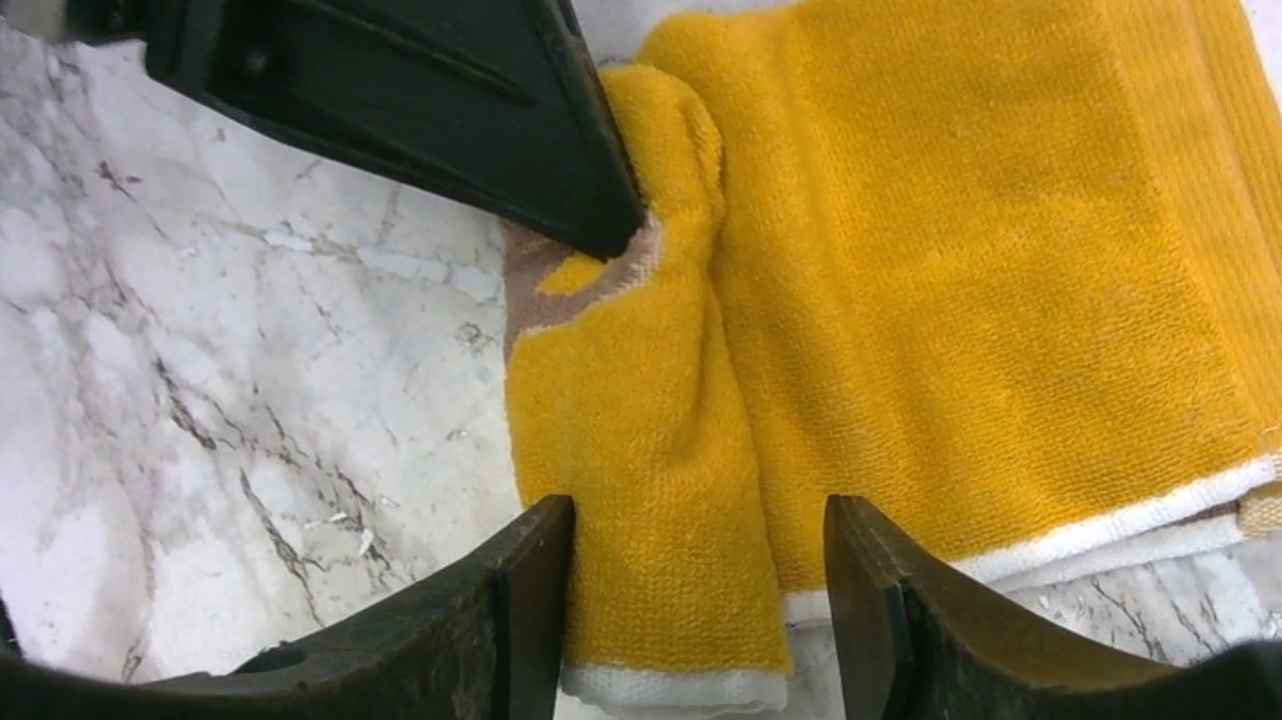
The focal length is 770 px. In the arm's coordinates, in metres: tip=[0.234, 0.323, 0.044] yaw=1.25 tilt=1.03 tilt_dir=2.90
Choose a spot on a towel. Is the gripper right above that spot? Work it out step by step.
Towel: at (966, 304)
Where the gripper would land: (703, 511)
Offset right in the picture ≈ 0.054 m
Offset up in the picture ≈ 0.043 m
Picture right, in the arm's axes = (cos(yaw), sin(yaw)) = (cos(1.25), sin(1.25)) = (0.315, 0.949)
Picture up, in the arm's axes = (-sin(yaw), cos(yaw)) = (-0.949, 0.315)
Move = offset right × picture right + offset up × picture up = 0.054 × (0.315, 0.949) + 0.043 × (-0.949, 0.315) = (-0.024, 0.065) m
Target = tip + move = (0.234, 0.323) + (-0.024, 0.065) = (0.210, 0.388) m
Length of the move = √((-0.024)² + 0.065²) = 0.069 m
Lined up (within 0.02 m)? 0.069 ≥ 0.02, so no
